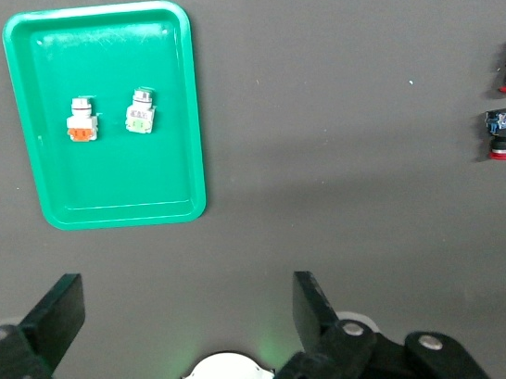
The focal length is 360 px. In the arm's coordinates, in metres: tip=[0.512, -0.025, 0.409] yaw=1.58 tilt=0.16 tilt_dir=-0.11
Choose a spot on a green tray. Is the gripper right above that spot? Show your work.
Green tray: at (123, 179)
Spot straight below the gripper: (210, 134)
Gap right in the picture ≈ -0.144 m
Gap up in the picture ≈ -0.072 m
Picture right, in the arm's axes = (cos(yaw), sin(yaw)) = (cos(1.58), sin(1.58)) = (-0.009, 1.000)
Picture up, in the arm's axes = (-sin(yaw), cos(yaw)) = (-1.000, -0.009)
Move = gap right · picture right + gap up · picture up = -0.144 · (-0.009, 1.000) + (-0.072) · (-1.000, -0.009) = (0.073, -0.143) m
New position = tip + move = (0.512, -0.025) + (0.073, -0.143) = (0.585, -0.168) m
Length of the move = √(0.073² + (-0.143)²) = 0.161 m
Lined up (within 0.02 m)? 0.161 ≥ 0.02, so no
